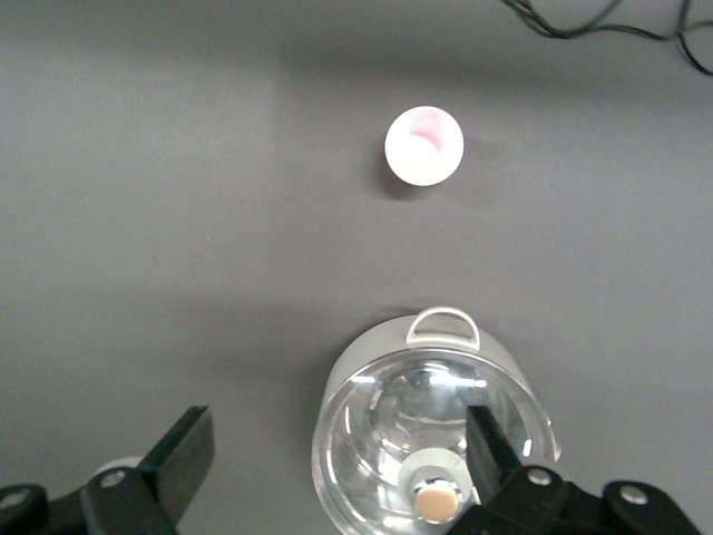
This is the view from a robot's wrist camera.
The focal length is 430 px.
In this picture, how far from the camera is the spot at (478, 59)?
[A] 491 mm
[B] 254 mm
[A] 491 mm
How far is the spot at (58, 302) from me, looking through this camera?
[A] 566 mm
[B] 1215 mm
[A] 566 mm
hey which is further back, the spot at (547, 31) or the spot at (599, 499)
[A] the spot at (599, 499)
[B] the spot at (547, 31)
[B] the spot at (547, 31)
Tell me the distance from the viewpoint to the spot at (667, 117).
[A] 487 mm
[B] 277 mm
[A] 487 mm
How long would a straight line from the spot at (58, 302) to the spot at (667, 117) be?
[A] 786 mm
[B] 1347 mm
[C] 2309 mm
[A] 786 mm
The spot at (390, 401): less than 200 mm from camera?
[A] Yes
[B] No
[B] No
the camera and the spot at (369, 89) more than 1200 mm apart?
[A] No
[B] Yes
[A] No
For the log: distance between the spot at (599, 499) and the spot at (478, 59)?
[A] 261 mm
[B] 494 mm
[B] 494 mm
